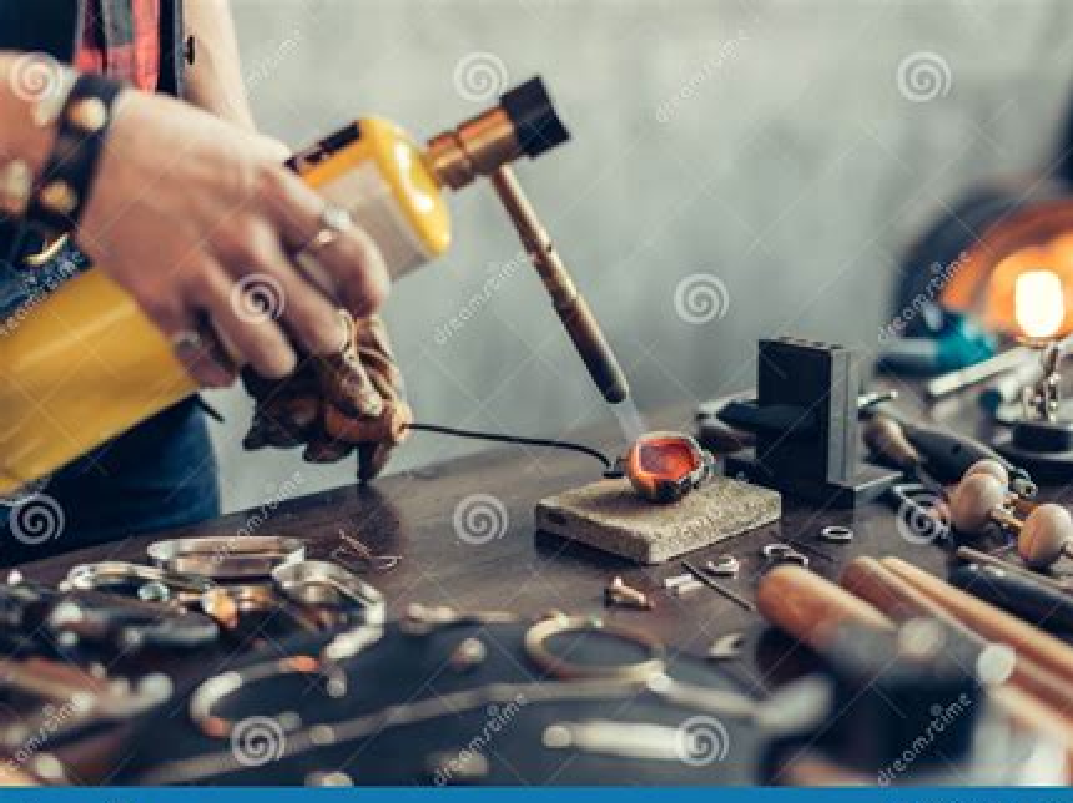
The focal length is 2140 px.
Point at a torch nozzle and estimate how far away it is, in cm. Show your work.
Position in the image: (562, 290)
Edge pixels: (497, 170), (622, 400)
Apparent size = sqrt((622 - 497)**2 + (400 - 170)**2) = 262 px
Real size ~ 13.2 cm
Depth = focal length * real size / apparent size = 2140 * 13.2 / 262 = 107.8 cm
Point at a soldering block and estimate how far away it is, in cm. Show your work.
Position in the image: (657, 522)
Edge pixels: (537, 522), (779, 512)
Apparent size = sqrt((779 - 537)**2 + (522 - 512)**2) = 242 px
Real size ~ 12.2 cm
Depth = focal length * real size / apparent size = 2140 * 12.2 / 242 = 107.9 cm
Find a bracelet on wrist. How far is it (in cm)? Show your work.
Position in the image: (73, 155)
Edge pixels: (46, 233), (101, 78)
Apparent size = sqrt((101 - 46)**2 + (233 - 78)**2) = 164 px
Real size ~ 7.2 cm
Depth = focal length * real size / apparent size = 2140 * 7.2 / 164 = 94.0 cm
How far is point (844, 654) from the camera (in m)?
0.903
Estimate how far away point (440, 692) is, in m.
0.903
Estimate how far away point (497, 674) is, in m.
0.914
